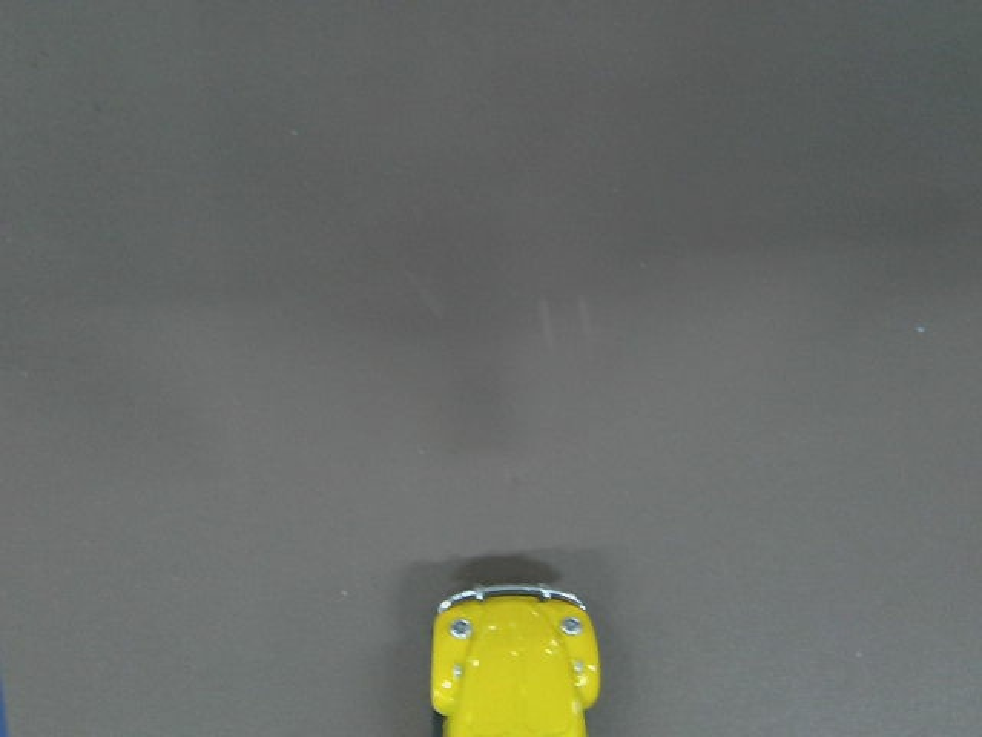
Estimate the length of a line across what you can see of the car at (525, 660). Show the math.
Actual size ≈ 4.8 cm
Edge pixels: (430, 660), (600, 660)
Size in the image = 600 - 430 = 170 px
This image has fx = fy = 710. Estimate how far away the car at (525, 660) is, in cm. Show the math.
Distance = focal length * actual size / size in the image = 710 * 4.8 / 170 = 20.0 cm
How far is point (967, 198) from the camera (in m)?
0.23
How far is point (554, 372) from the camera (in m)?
0.22
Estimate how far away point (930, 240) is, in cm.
22.6
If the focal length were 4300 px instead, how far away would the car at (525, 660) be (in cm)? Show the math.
Distance = focal length * actual size / size in the image = 4300 * 4.8 / 170 = 121.4 cm
